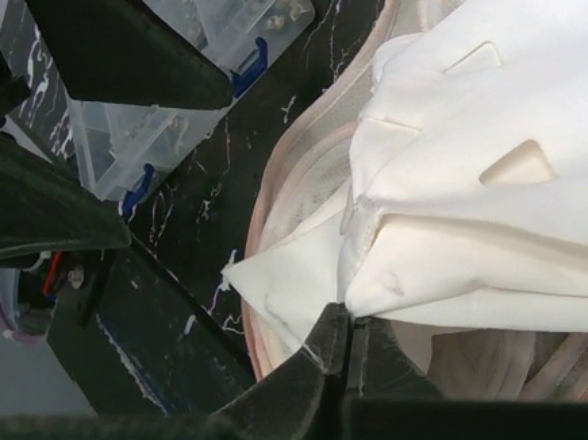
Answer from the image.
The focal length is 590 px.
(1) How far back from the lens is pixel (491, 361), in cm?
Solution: about 18.5 cm
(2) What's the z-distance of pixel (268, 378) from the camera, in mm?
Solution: about 93 mm
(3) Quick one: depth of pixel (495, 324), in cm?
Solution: about 12.1 cm
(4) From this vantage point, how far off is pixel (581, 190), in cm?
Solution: about 11.9 cm
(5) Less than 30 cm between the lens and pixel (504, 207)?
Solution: yes
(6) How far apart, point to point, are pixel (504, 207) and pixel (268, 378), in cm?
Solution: about 6.6 cm
